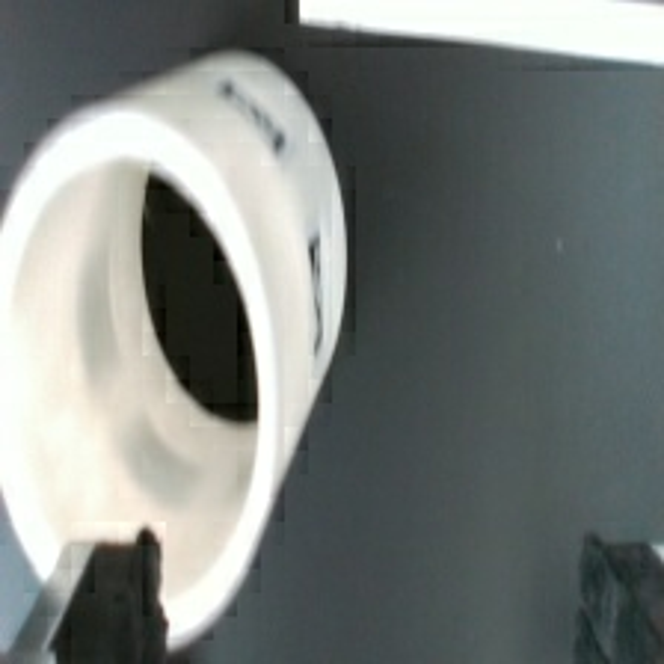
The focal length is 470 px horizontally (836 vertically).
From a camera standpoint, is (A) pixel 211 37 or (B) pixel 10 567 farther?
(B) pixel 10 567

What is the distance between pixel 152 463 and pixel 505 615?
0.157m

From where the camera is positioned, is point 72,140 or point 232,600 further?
point 232,600

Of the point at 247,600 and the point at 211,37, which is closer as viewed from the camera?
the point at 211,37

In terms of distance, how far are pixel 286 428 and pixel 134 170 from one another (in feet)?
0.324

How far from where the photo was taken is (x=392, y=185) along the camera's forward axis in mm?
190

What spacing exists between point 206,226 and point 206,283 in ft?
0.044

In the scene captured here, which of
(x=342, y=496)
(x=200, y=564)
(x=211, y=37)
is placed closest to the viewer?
(x=200, y=564)

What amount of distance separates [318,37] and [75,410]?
0.374 ft

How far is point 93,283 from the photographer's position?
14.5 cm

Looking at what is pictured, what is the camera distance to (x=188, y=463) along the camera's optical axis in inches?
6.55

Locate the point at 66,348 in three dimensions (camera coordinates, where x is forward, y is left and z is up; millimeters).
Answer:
(128, 74, -3)

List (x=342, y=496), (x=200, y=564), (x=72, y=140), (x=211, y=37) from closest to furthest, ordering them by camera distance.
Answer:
(x=72, y=140), (x=200, y=564), (x=211, y=37), (x=342, y=496)

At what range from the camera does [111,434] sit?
0.471 feet

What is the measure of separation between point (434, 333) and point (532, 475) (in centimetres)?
5.7

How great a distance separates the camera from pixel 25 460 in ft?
0.346

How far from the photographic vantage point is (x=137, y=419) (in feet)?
0.527

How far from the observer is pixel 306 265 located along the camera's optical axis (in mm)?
132

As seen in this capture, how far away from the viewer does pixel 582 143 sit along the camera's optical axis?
18.7cm

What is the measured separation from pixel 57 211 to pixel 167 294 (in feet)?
0.297

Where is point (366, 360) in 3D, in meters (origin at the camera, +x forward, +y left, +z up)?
(0.200, -0.013, -0.008)

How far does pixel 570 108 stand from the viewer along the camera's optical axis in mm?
185

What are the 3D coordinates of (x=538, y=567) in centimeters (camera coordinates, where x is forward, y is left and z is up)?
(21.1, -9.0, -6.1)
